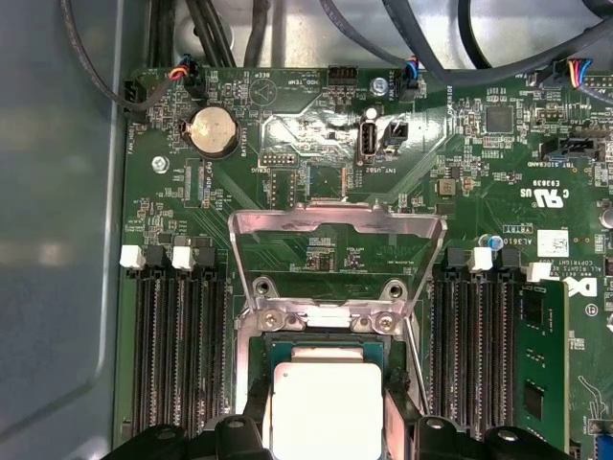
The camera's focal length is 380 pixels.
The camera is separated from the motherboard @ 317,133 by 165 millimeters.
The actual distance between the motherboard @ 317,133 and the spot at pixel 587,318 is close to 139 millimeters.
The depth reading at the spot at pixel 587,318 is 158 millimeters.
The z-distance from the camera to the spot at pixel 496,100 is 164 millimeters.
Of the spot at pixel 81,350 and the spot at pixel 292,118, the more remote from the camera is the spot at pixel 292,118.
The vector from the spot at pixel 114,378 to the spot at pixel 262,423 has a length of 86 millimeters.
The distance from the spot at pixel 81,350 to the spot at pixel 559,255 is 197 millimeters.
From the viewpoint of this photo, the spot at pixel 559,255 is 160 millimeters away.
